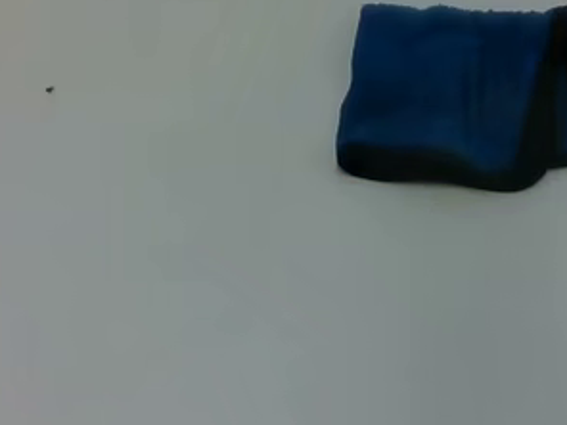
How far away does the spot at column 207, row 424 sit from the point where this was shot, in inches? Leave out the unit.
19.4
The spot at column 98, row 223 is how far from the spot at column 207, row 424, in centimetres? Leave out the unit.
11.7
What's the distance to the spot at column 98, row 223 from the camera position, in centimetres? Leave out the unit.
55.1
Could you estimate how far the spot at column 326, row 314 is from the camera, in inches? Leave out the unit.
20.4
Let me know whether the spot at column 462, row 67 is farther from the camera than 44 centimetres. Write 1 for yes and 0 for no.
1
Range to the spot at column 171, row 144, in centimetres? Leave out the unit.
57.5
